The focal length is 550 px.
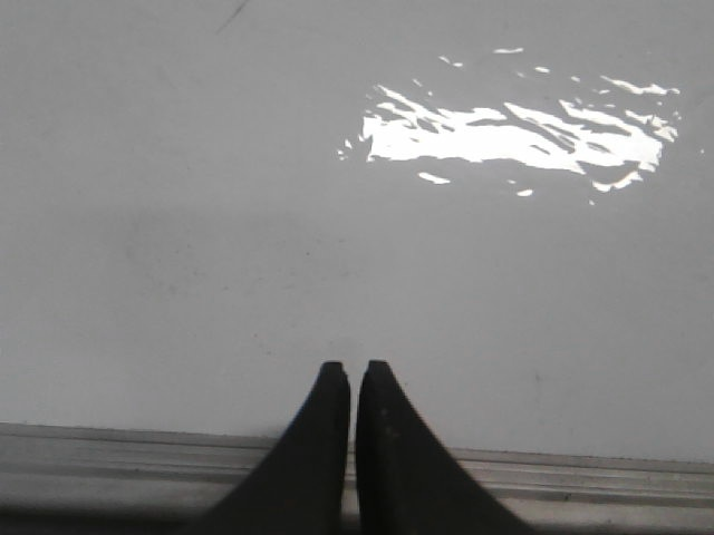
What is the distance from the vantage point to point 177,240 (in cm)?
16.0

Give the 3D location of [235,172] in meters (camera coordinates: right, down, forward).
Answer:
(-0.036, -0.022, 0.165)

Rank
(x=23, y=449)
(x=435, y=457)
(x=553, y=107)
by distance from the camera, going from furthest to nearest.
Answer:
(x=553, y=107), (x=23, y=449), (x=435, y=457)

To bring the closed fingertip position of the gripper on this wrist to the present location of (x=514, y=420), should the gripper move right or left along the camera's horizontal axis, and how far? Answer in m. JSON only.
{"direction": "right", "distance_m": 0.044}

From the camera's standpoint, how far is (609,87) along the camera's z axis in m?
0.18

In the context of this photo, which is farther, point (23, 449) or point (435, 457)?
point (23, 449)

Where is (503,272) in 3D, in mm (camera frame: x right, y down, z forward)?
(43, 8, 163)

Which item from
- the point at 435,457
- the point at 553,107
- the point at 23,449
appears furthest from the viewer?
the point at 553,107

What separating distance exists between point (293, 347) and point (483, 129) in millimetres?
88

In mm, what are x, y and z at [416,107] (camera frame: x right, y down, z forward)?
(18, -43, 172)

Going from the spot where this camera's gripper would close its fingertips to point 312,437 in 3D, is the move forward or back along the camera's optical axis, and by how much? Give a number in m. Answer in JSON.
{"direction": "back", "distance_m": 0.033}

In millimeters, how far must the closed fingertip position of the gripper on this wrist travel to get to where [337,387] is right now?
19

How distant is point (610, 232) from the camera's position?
0.17 m

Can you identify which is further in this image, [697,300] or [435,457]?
[697,300]

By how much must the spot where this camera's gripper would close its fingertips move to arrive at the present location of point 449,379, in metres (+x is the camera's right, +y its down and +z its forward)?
(0.026, 0.005, 0.039)

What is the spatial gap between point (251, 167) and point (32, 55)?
0.07 metres

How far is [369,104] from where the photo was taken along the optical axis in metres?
0.17

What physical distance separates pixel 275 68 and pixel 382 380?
110 mm

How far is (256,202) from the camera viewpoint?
0.536ft

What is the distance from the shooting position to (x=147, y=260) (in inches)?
6.24

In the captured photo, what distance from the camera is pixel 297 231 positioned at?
0.16 meters

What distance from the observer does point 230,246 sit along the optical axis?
0.16 metres

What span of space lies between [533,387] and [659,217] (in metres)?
0.07

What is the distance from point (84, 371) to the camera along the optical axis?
0.494 ft

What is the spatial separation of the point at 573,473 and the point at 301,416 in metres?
0.10

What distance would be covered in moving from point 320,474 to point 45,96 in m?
0.15
